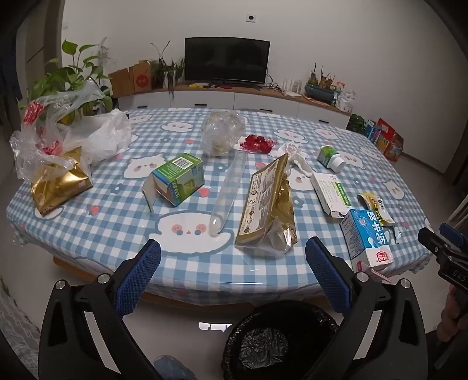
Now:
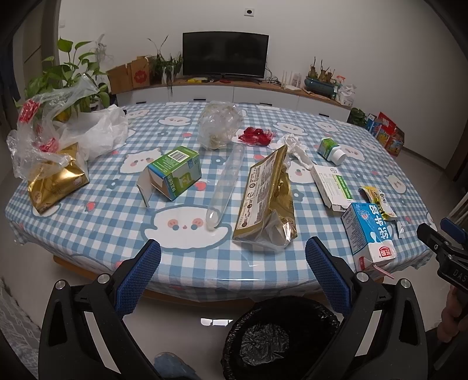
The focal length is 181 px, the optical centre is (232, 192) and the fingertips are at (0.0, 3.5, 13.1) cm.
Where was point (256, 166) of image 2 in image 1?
[258, 174]
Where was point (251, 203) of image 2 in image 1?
[253, 210]
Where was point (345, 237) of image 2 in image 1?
[344, 243]
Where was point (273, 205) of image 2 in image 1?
[274, 212]
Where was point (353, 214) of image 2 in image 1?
[351, 221]
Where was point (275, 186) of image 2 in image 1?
[276, 194]
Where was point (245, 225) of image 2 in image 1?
[247, 231]
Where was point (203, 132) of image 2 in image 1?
[206, 139]
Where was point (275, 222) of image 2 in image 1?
[277, 229]
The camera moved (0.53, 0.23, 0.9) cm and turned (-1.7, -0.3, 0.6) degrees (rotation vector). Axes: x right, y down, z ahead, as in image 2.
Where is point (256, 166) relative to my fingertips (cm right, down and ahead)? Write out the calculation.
Same point in image 1: (258, 174)
Lens distortion: small
With the camera's turn undone = (258, 174) rotated by (1.7, 0.3, -0.6) degrees = (259, 168)
Parallax in x = 259 - 256 = 3 px, too small to triangulate
Depth by eye ≈ 32.4 cm
Right of the camera ≈ 4.5 cm
Down from the camera ≈ -4.6 cm
From the fingertips = (right, down, depth) - fingertips = (4.5, -4.6, 32.4) - (0.0, 3.5, 13.1) = (4.5, -8.1, 19.3) cm
Between the fingers? no
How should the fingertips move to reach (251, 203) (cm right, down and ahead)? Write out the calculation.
Same point in image 1: (253, 210)
Lens distortion: small
With the camera's turn undone = (253, 210) rotated by (1.7, 0.3, -0.6) degrees = (254, 204)
Parallax in x = 254 - 251 = 3 px, too small to triangulate
Depth by eye ≈ 26.0 cm
Right of the camera = (x - centre x) * depth / focal length = (251 - 232) * 26.0 / 181 = 2.7 cm
Down from the camera = (y - centre y) * depth / focal length = (203 - 192) * 26.0 / 181 = 1.6 cm
From the fingertips = (right, down, depth) - fingertips = (2.7, 1.6, 26.0) - (0.0, 3.5, 13.1) = (2.7, -1.9, 12.9) cm
Between the fingers? no
